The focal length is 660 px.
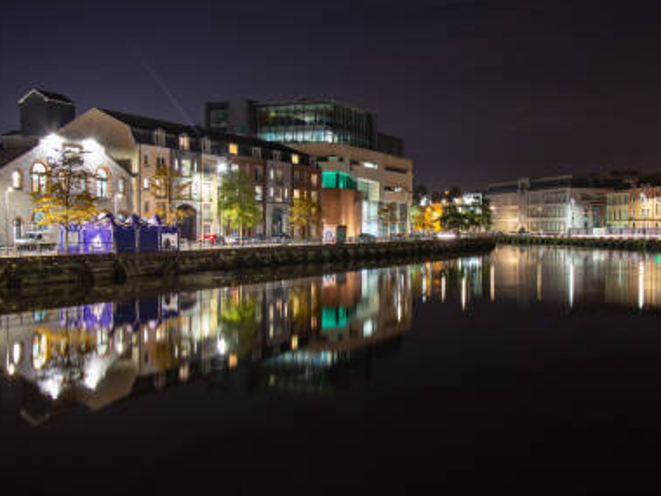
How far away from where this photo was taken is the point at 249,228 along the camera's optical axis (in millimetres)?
75096

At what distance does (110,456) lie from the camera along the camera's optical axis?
10522mm

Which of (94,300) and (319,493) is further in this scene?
(94,300)

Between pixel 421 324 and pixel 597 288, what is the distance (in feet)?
63.9

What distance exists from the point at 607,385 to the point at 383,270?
40737 mm

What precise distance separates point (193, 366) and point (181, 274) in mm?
28980

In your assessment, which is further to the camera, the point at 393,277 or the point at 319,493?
the point at 393,277

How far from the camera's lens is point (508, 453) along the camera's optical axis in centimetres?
1040

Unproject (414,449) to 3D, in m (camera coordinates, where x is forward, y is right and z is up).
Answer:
(10.69, 1.39, -3.30)

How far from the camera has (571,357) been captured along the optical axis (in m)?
18.5

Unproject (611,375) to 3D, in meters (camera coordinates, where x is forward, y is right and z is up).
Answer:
(16.12, 7.10, -3.22)

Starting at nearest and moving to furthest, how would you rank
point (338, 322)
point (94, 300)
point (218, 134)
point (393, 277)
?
point (338, 322), point (94, 300), point (393, 277), point (218, 134)

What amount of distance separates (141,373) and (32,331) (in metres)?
7.98

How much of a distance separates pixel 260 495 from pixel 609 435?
622cm

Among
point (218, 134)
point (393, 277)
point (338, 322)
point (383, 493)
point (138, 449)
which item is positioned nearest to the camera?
point (383, 493)

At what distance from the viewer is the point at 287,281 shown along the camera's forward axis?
42.8 m

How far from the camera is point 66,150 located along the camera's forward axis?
52815 millimetres

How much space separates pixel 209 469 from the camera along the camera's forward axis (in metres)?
10.0

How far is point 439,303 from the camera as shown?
1257 inches

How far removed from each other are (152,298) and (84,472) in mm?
22829

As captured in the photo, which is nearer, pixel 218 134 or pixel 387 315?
pixel 387 315

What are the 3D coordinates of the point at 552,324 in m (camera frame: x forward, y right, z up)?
(25.02, 8.65, -2.99)

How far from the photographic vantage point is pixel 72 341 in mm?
20544
